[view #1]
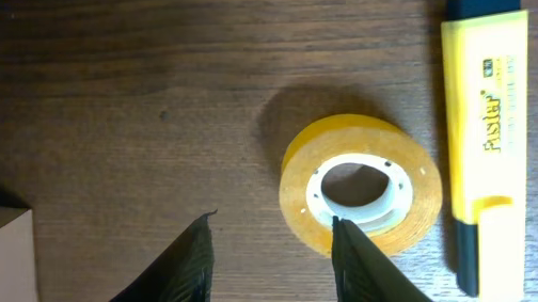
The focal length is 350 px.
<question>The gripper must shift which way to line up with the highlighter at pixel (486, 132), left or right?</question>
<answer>Right</answer>
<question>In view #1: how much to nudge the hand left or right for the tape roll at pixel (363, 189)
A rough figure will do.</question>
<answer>Right 0.04 metres</answer>
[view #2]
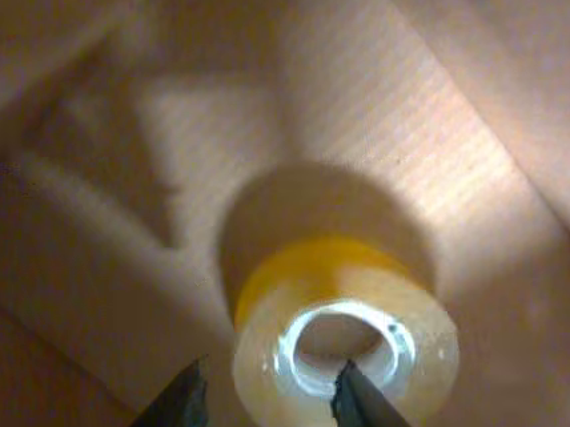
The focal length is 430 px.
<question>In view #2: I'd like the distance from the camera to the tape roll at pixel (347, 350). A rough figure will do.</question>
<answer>0.13 metres</answer>
